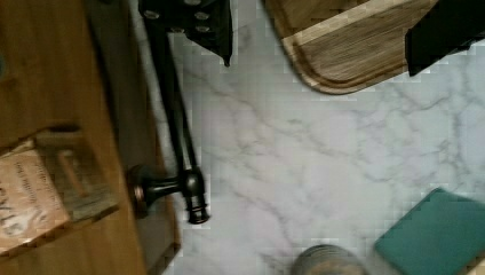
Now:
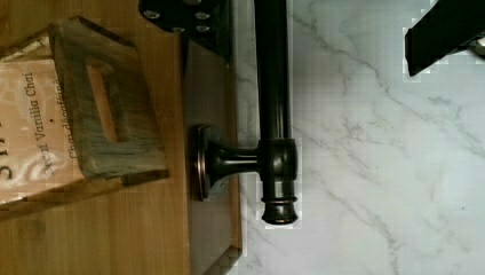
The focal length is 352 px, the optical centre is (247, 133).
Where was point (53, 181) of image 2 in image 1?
[46, 226]
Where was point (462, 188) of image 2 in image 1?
[318, 175]
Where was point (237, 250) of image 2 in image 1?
[177, 244]
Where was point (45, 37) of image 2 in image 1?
[26, 142]
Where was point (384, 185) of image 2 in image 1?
[270, 181]
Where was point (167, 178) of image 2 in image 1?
[118, 209]
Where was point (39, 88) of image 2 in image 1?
[26, 171]
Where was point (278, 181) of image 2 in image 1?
[194, 196]
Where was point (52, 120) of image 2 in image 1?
[38, 189]
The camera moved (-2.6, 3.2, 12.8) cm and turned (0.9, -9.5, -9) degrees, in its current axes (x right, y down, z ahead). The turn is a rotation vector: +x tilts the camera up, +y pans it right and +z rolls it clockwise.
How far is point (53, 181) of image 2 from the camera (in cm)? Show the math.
Match in image 1: (46, 226)
Lens distortion: small
Without the rotation = (46, 226) rotated by (-0.9, 9.5, 9) degrees = (105, 199)
Parallax in x = 105 - 53 = 52 px
Pixels from centre = 105 - 247 = -142 px
Depth = (focal length * move right - pixels from centre * move ahead) / parallax = (352 * (-2.6) - (-142) * 12.8) / 52 = (-915.2 - (-1817.6)) / 52 = 902.4 / 52 = 17.4 cm
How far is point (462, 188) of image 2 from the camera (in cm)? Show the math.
Match in image 1: (318, 175)
Lens distortion: small
Without the rotation = (318, 175) rotated by (-0.9, 9.5, 9) degrees = (373, 199)
Parallax in x = 373 - 462 = -89 px
Pixels from centre = 373 - 247 = 126 px
Depth = (focal length * move right - pixels from centre * move ahead) / parallax = (352 * (-2.6) - 126 * 12.8) / (-89) = (-915.2 - 1612.8) / (-89) = -2528 / (-89) = 28.4 cm
